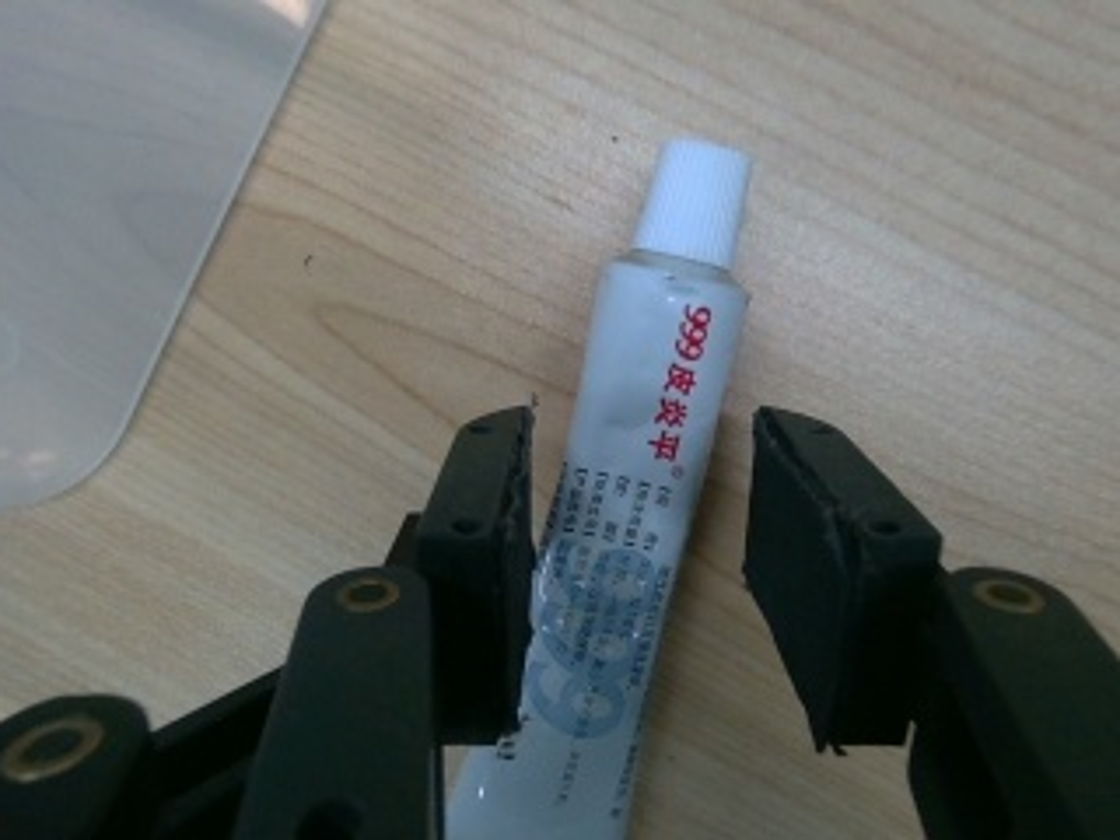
quick one: in the image, would the tube go down or up to get to the white cap seen at (701, 176)?
up
Is the white cap seen at (701, 176) narrow enough to fit between fingers with a 30 mm opening? True or false?
True.
